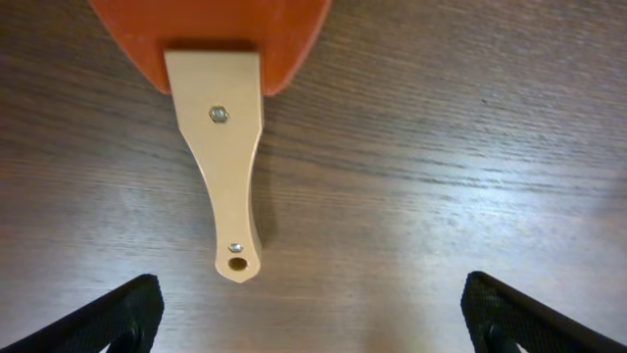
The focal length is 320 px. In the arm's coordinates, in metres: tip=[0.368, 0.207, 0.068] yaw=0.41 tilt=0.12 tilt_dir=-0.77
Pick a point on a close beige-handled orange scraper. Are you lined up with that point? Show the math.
Close beige-handled orange scraper: pixel (218, 50)
Spot straight below the gripper: (305, 159)
Gap right in the picture: about -0.031 m
Gap up in the picture: about 0.056 m
Picture right, in the arm's axes = (cos(yaw), sin(yaw)) = (cos(0.41), sin(0.41)) = (0.917, 0.399)
Picture up, in the arm's axes = (-sin(yaw), cos(yaw)) = (-0.399, 0.917)
Move = gap right * picture right + gap up * picture up = -0.031 * (0.917, 0.399) + 0.056 * (-0.399, 0.917) = (-0.051, 0.039) m
New position = tip + move = (0.368, 0.207) + (-0.051, 0.039) = (0.317, 0.246) m
Length of the move = sqrt((-0.051)^2 + 0.039^2) = 0.064 m
Lined up (within 0.02 m)? 0.064 >= 0.02, so no
